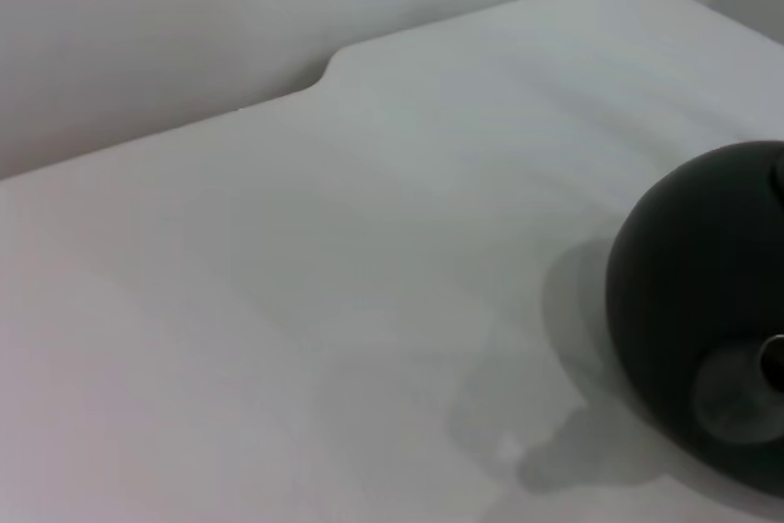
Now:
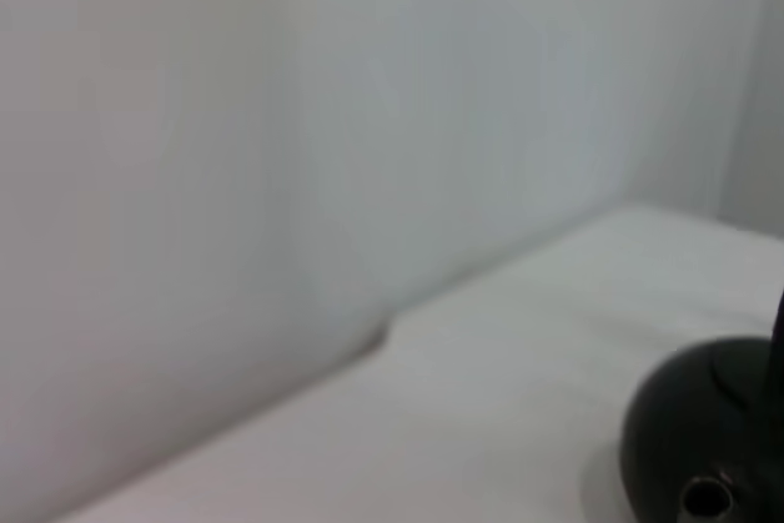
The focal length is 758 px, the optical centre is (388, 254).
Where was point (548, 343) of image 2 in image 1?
[524, 118]
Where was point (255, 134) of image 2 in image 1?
out of view
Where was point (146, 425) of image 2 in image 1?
out of view
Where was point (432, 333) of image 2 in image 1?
[384, 81]
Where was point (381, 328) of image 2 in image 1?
[320, 64]
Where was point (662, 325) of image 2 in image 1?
[656, 118]
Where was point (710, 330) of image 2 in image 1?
[710, 134]
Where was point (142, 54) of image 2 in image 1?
out of view
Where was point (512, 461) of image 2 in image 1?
[466, 250]
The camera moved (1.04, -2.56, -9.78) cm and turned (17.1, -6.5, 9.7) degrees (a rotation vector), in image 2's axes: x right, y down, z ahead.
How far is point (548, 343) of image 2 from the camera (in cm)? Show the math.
Same point in image 1: (524, 118)
Lens distortion: small
With the camera's turn undone = (524, 118) rotated by (-17.1, 6.5, -9.7) degrees = (607, 316)
Disparity in x = 607 − 548 = 59 px
Pixels from centre = 607 − 388 = 219 px
Depth = (focal length × move right − pixels from centre × move ahead) ÷ disparity = (758 × 1.04 − 219 × (-9.78)) ÷ 59 = (788.32 − (-2141.82)) ÷ 59 = 2930.14 ÷ 59 = 49.7 cm
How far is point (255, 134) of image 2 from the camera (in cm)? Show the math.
Same point in image 1: out of view, so can't triangulate
Estimated depth ≈ 39.8 cm
